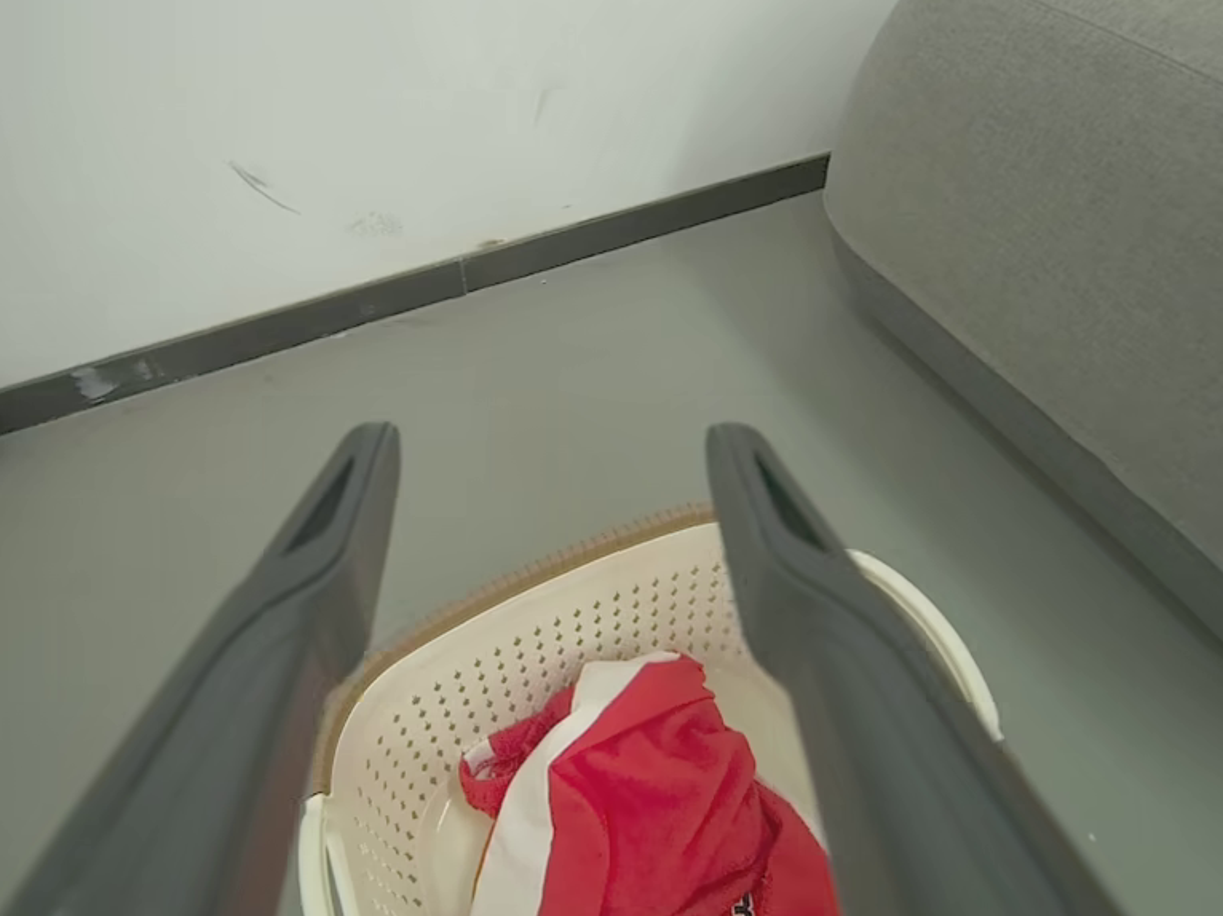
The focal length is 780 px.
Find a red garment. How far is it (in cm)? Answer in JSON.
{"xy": [650, 841], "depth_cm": 41.7}
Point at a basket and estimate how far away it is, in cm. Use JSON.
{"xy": [628, 599], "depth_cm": 47.7}
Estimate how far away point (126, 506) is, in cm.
66.9
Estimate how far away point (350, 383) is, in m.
0.760
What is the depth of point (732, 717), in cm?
51.3
